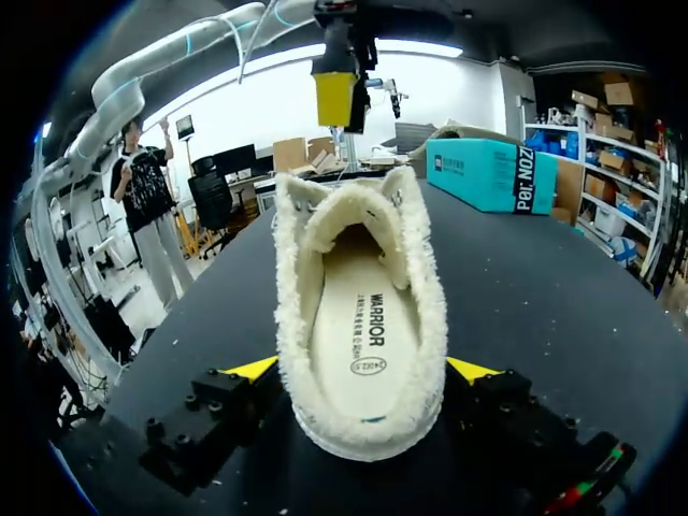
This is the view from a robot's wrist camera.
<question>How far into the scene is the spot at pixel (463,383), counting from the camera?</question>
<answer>7.3 cm.</answer>
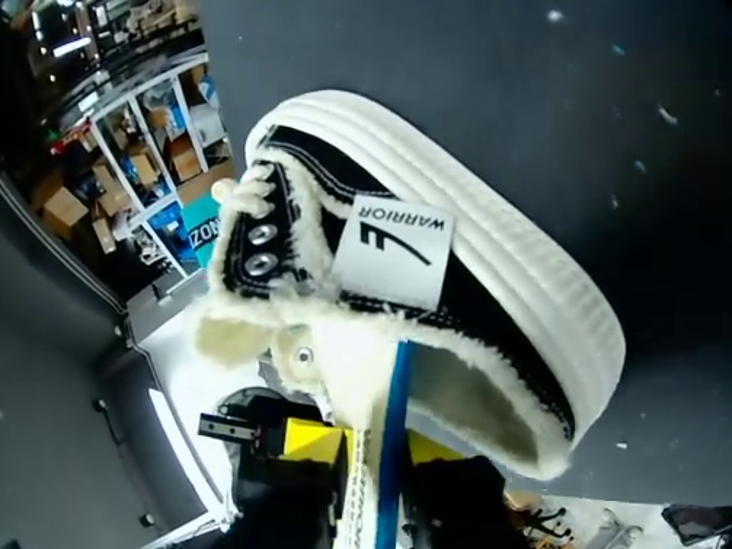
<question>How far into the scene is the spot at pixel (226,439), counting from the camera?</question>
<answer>17.0 cm.</answer>
